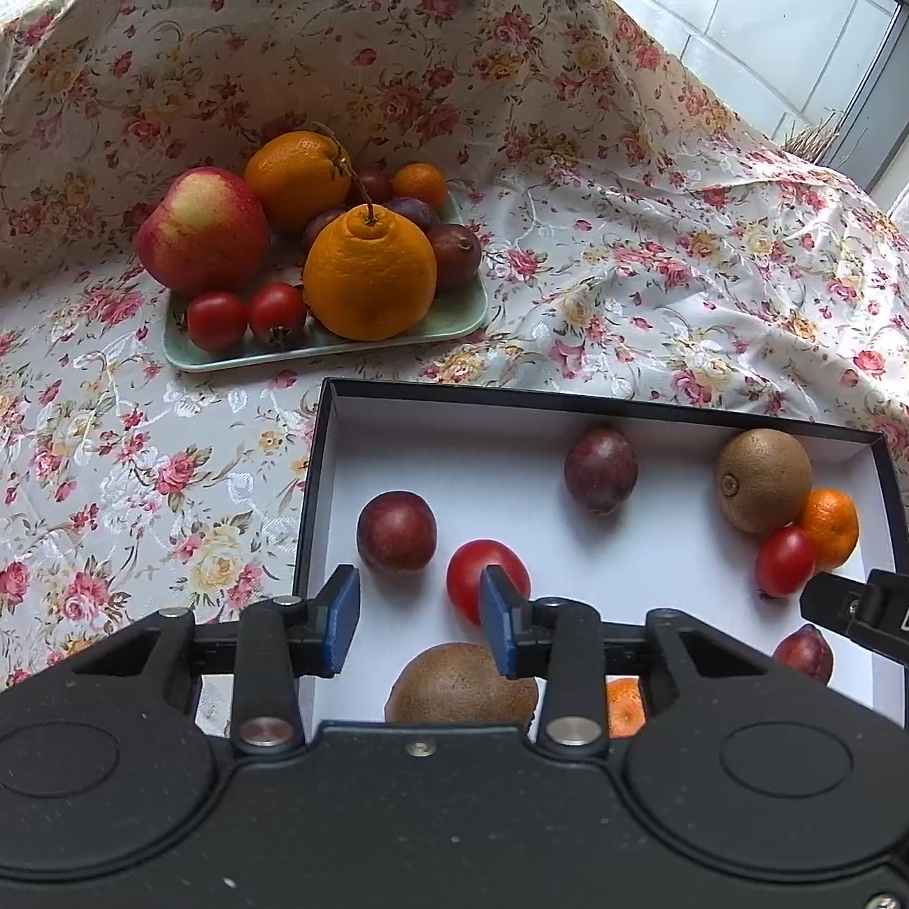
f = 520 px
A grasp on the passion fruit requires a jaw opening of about 1.4 inches.
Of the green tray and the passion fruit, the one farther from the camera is the green tray.
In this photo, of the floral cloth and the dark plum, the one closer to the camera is the dark plum.
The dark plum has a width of 1.3 inches.
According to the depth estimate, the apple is 9.1 inches from the camera.
